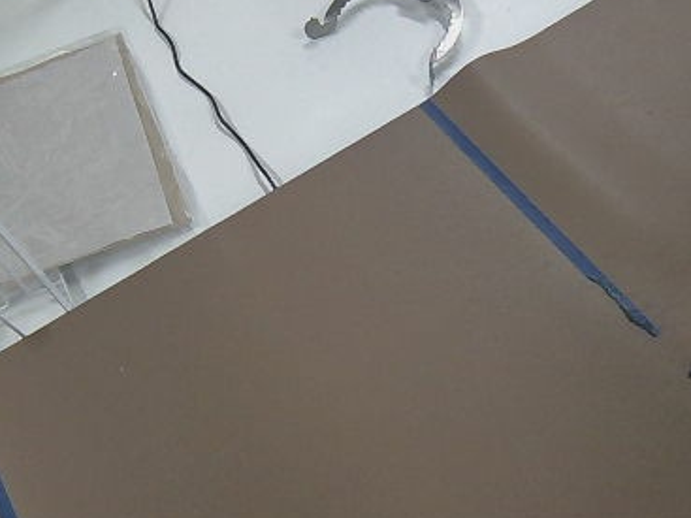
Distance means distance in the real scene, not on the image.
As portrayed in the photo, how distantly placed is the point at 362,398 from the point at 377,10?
1.584 feet

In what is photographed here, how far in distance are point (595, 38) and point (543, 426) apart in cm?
32.8

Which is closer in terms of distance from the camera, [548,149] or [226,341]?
[226,341]

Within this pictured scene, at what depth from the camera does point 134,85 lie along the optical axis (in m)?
0.89

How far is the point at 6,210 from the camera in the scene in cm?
81.8

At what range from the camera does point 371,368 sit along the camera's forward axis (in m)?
0.57

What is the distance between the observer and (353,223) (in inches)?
24.92

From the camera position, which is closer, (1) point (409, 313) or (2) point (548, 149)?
(1) point (409, 313)

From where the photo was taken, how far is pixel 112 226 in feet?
2.58

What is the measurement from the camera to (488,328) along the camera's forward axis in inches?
22.44

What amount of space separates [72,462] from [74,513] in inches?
1.37

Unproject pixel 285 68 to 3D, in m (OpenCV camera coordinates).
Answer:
(-0.059, -0.185, 0.878)

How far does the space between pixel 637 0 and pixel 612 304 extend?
0.28 meters

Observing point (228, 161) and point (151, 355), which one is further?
point (228, 161)

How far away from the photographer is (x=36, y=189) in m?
0.83

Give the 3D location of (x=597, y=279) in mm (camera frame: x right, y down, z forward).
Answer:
(167, 14, 578)

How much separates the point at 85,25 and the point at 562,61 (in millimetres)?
525

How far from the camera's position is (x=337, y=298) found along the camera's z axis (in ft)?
1.97

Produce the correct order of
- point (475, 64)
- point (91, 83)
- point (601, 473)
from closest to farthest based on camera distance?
point (601, 473) → point (475, 64) → point (91, 83)

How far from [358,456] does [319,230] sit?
0.17 metres

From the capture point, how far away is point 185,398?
577mm

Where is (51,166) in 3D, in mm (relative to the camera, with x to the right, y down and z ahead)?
(-276, -86, 840)

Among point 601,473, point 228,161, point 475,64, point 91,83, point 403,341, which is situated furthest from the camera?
point 91,83
